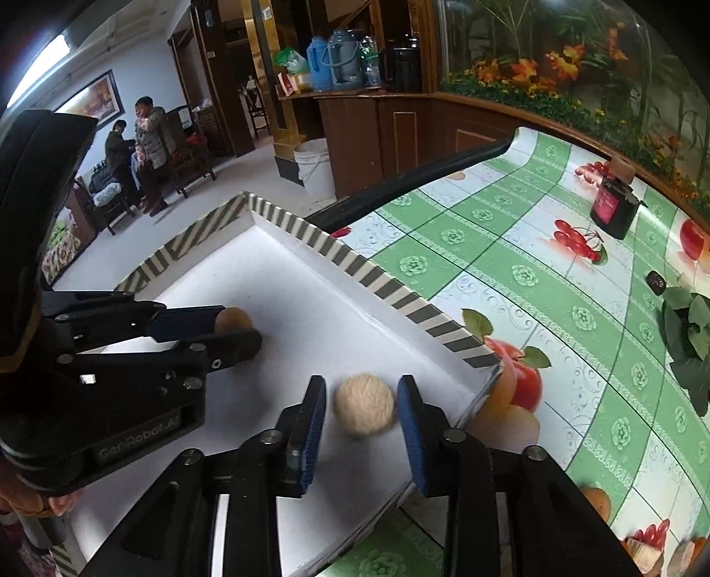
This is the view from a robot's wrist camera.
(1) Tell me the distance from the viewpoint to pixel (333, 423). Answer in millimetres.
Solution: Approx. 128 mm.
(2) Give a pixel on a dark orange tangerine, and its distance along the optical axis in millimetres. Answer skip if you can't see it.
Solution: skip
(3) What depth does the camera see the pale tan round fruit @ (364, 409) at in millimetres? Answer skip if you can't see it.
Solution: Approx. 118 mm.
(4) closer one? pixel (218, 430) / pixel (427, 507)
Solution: Pixel (427, 507).
